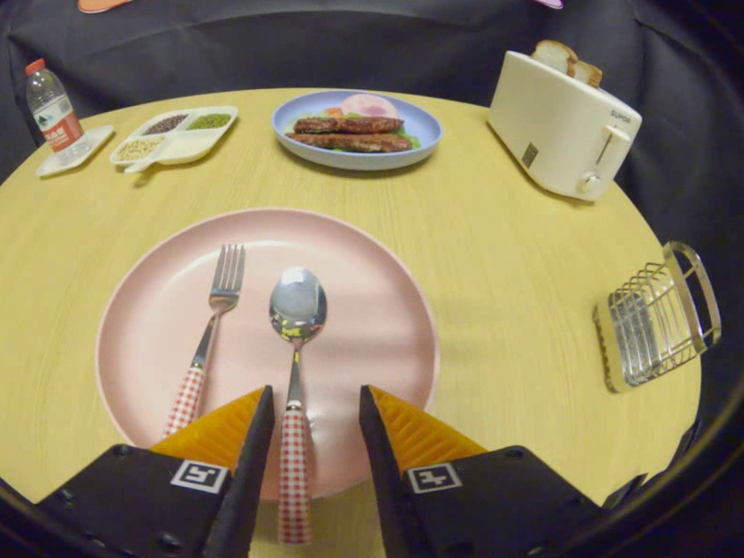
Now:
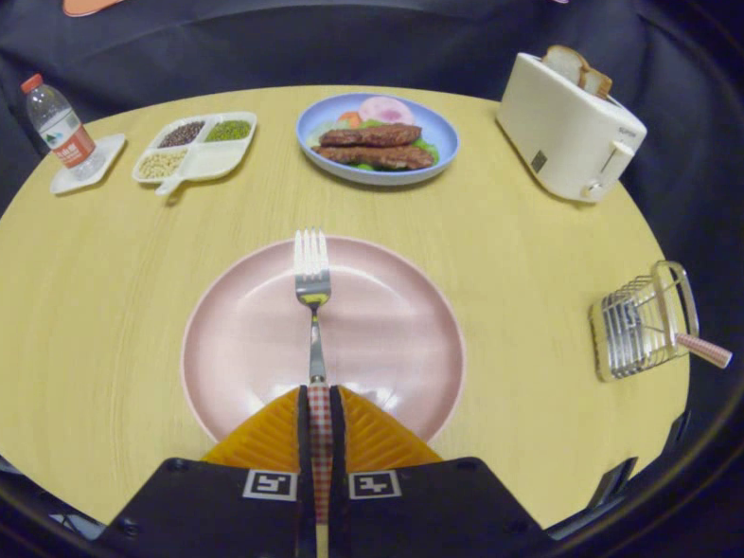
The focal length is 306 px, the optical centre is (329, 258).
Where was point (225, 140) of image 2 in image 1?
[203, 129]
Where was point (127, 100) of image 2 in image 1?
[124, 98]
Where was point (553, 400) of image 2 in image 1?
[555, 412]
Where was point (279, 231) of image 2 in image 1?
[239, 211]
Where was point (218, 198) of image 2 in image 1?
[185, 180]
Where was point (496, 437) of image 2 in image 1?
hidden
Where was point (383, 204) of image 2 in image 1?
[355, 189]
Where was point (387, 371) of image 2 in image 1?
[342, 368]
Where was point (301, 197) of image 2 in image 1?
[269, 181]
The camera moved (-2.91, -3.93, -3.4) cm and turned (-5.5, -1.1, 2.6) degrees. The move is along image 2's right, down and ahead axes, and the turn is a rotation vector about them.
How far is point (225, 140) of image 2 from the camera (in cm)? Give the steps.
In image 1: (203, 129)
Lens distortion: too large to triangulate
Estimated depth ≈ 35.6 cm
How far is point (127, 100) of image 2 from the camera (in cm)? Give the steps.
In image 1: (124, 98)
Lens distortion: too large to triangulate
Estimated depth ≈ 50.8 cm
